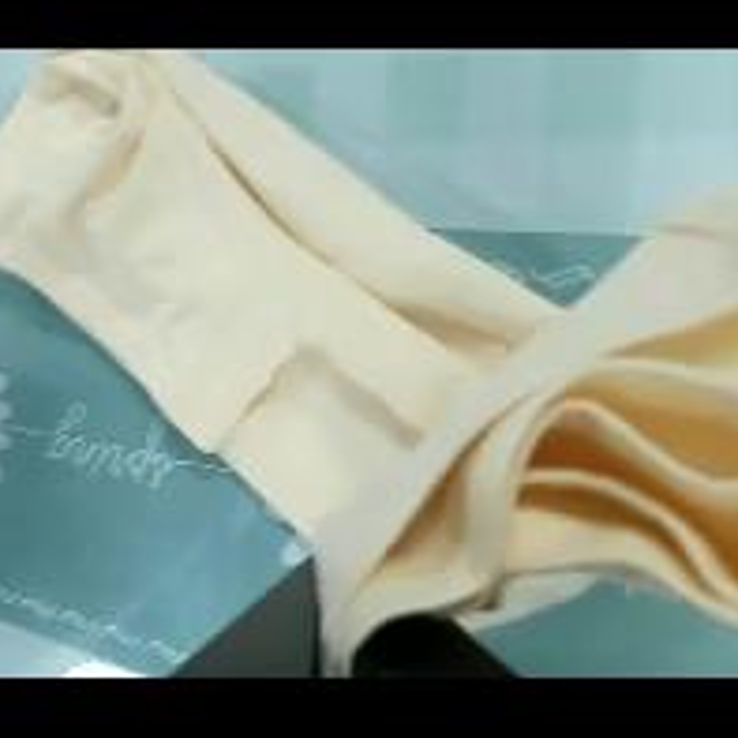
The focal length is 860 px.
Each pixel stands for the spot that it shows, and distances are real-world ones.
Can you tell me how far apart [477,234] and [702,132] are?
10.5 cm

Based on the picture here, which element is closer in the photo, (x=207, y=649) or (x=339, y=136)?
(x=207, y=649)

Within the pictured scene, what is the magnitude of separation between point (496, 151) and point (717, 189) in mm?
100

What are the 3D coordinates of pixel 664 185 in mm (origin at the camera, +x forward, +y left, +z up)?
(386, -129, 80)

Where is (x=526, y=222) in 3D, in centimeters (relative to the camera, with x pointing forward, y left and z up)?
(41.2, -7.4, 6.9)

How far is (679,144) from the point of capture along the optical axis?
384mm

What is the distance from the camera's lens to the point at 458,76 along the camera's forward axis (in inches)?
16.80

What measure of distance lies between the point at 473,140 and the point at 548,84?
0.136 ft

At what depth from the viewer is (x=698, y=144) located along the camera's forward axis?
0.381m

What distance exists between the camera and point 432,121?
432mm

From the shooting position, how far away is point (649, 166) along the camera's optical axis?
38.9 centimetres

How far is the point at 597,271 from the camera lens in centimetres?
39.5

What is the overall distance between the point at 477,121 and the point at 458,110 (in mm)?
12

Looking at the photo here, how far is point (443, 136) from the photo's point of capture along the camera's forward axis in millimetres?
429

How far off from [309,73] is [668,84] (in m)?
0.180

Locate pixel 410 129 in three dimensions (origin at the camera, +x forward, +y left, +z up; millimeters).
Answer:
(437, -20, 120)

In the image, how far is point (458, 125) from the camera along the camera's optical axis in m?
0.426

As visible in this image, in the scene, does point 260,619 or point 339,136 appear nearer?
point 260,619

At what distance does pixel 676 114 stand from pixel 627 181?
0.033m

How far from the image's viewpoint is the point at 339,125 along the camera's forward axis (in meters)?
0.453

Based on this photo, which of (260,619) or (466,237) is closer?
(260,619)
